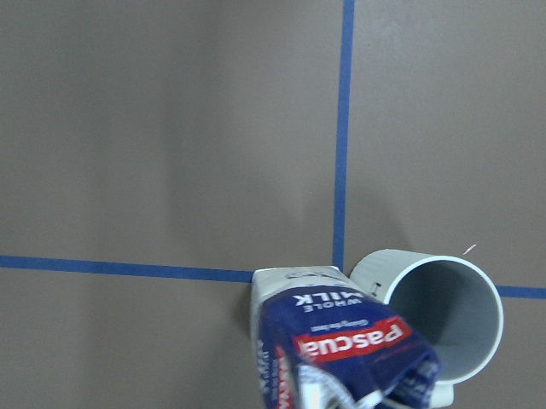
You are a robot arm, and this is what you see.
- range the point at (149, 25) to the point at (422, 125) (cm): 28
- measured distance the point at (284, 14) to the point at (358, 219) (cm): 21
- camera range to the point at (149, 25) (cm): 37
- real distance the point at (258, 42) to the point at (75, 150) (cm): 20
